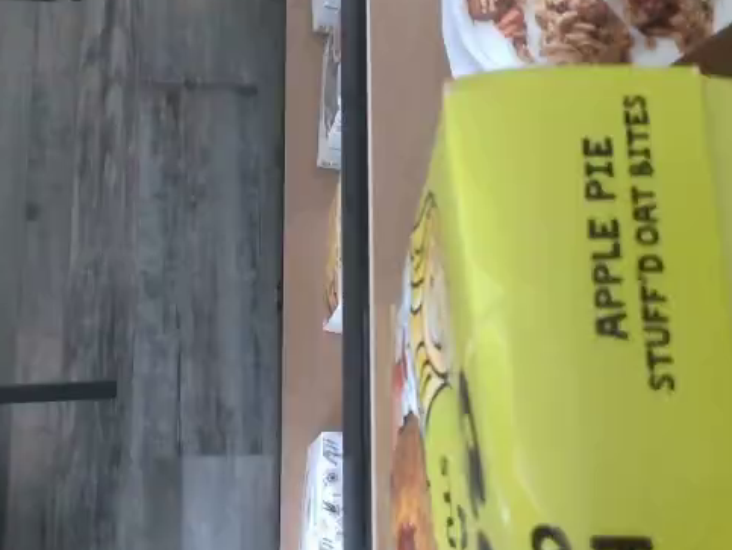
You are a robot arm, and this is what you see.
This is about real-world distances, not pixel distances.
Tell me how far it is between point [309, 238] and point [237, 296]. Reply in plain English.
Between point [309, 238] and point [237, 296], the distance is 115 mm.
Point [58, 490] further away than point [270, 65]? Yes or no?
No
2000 mm — is point [41, 461] closer than that to the camera? Yes or no?
Yes
depth from camera for point [381, 218]
Reply in plain English.
Along the camera's viewing axis, point [381, 218] is 282 mm out.
Where along the depth axis is point [237, 296], counting from the camera? Reply in plain English.
From the viewpoint of this photo, point [237, 296] is 1016 mm away.
